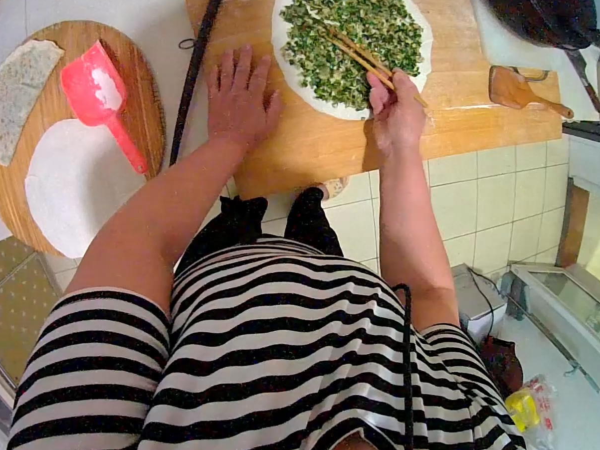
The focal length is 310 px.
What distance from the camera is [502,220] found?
1.46m

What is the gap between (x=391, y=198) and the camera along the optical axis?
1.323ft

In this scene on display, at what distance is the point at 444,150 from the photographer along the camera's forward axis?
496 mm

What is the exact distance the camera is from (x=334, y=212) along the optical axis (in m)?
1.05

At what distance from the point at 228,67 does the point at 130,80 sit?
15.9 cm

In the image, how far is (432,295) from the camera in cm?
36.5

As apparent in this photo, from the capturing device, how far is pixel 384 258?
1.344 feet

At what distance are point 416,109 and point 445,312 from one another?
277mm

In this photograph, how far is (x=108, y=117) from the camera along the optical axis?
0.39 m

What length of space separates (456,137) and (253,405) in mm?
525

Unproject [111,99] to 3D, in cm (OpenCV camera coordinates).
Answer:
(-28.8, -19.9, 38.1)

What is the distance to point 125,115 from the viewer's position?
1.296 feet

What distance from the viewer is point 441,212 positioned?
138.2 cm

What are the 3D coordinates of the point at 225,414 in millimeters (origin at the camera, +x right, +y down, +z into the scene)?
(-38, 98, 133)

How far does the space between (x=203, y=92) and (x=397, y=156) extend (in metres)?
0.29

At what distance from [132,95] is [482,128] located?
602 millimetres

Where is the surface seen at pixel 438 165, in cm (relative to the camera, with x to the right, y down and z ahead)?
(62.9, -27.4, 127.9)
